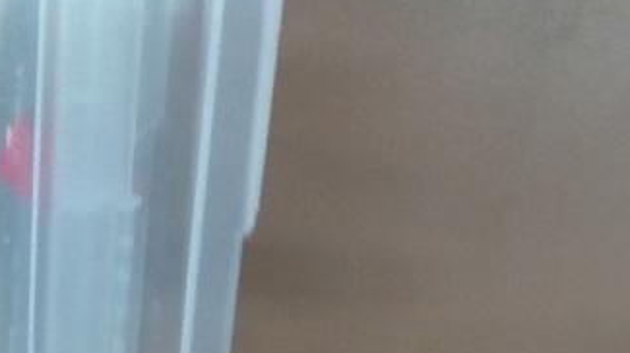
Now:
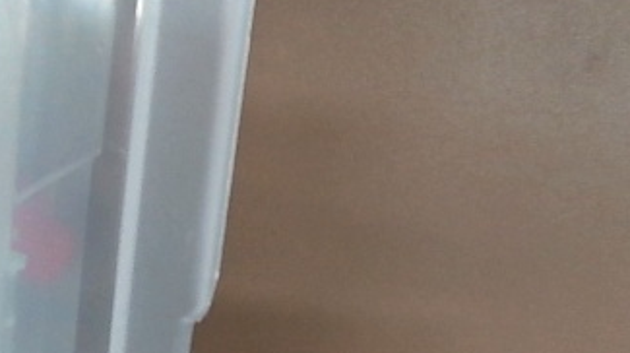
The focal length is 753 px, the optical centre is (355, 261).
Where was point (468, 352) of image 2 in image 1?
[463, 275]
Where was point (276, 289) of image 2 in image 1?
[305, 225]
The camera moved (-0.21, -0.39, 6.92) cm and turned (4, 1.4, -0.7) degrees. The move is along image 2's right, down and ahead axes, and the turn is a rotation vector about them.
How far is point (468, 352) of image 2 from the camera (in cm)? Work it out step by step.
Match in image 1: (463, 275)
Lens distortion: small
Corrected for the turn = (463, 275) rotated by (-4, -1.4, 0.7) degrees = (444, 329)
Shift in x = 444 − 468 = -24 px
Pixels from centre = 444 − 355 = 89 px
Depth = (focal length × move right − pixels from centre × move ahead) ÷ shift = (753 × (-0.21) − 89 × 6.92) ÷ (-24) = (-158.13 − 615.88) ÷ (-24) = -774.01 ÷ (-24) = 32.3 cm
